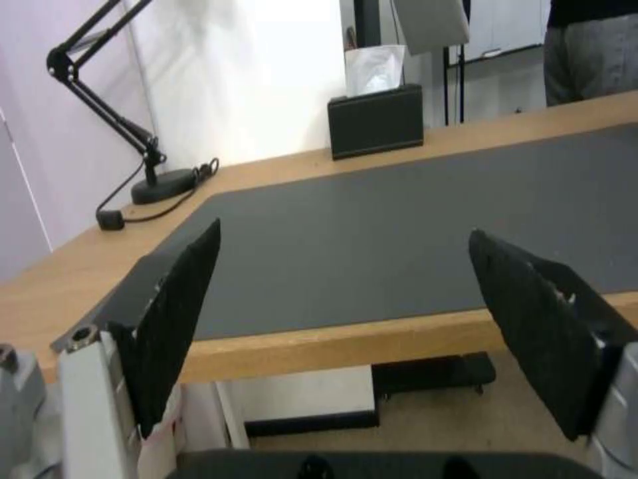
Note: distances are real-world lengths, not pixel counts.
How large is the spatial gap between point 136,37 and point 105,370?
0.961m

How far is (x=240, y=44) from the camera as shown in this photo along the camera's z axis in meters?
0.810

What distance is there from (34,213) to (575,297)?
1.266 m

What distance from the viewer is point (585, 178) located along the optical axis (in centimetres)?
40.4

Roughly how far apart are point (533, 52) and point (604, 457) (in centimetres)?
319.7

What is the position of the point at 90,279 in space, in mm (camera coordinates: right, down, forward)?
(-299, 37, 422)

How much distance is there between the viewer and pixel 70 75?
2.198ft

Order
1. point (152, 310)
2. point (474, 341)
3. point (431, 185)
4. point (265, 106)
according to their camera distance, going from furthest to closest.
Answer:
point (265, 106) > point (431, 185) > point (474, 341) > point (152, 310)

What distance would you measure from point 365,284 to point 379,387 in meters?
1.046

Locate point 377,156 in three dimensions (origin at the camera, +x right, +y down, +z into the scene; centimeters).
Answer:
(12.2, -13.3, 66.9)

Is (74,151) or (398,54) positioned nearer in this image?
(398,54)

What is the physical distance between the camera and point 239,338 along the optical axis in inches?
10.95

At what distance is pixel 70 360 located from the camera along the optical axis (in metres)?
0.070

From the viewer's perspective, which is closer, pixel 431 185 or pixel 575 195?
pixel 575 195

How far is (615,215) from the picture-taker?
323 millimetres

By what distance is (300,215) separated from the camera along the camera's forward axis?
47.6cm

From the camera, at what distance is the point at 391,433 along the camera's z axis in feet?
3.727
